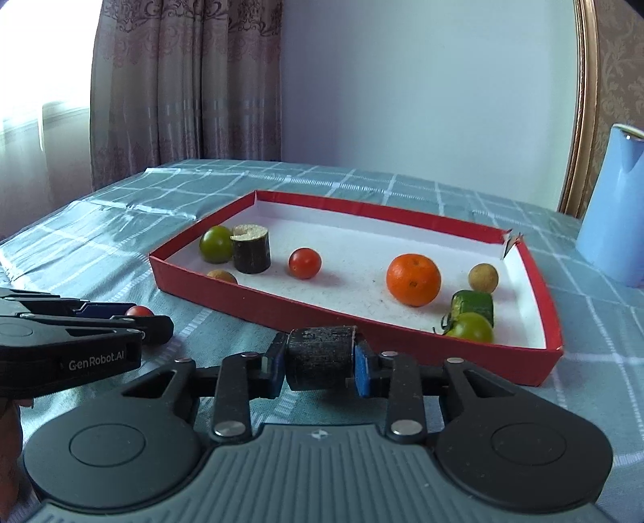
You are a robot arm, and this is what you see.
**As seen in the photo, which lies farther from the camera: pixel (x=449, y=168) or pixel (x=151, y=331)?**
pixel (x=449, y=168)

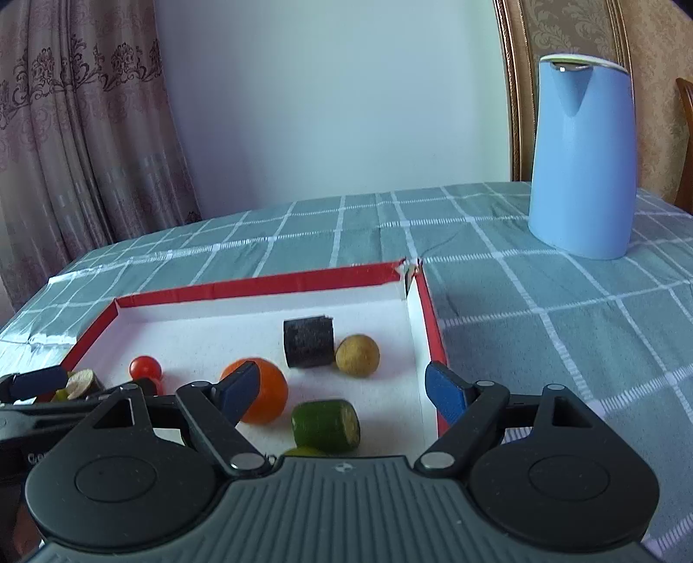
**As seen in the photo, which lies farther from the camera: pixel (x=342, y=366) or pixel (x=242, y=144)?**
pixel (x=242, y=144)

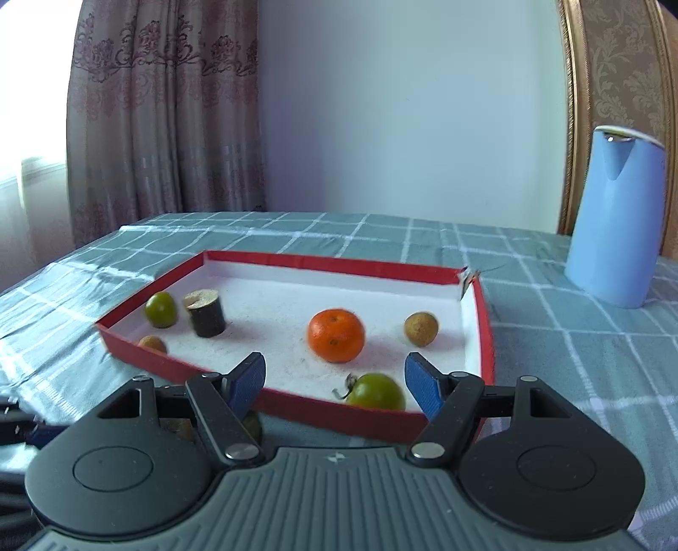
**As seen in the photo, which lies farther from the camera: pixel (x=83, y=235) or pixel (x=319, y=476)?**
pixel (x=83, y=235)

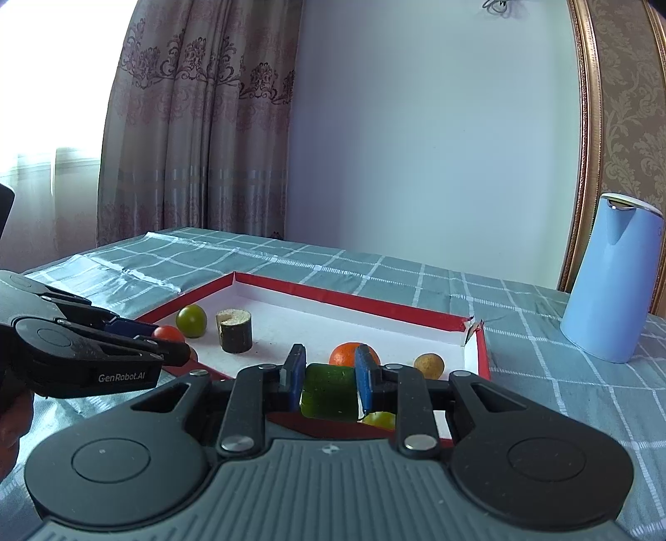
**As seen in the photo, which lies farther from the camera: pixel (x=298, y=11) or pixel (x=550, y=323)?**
pixel (x=298, y=11)

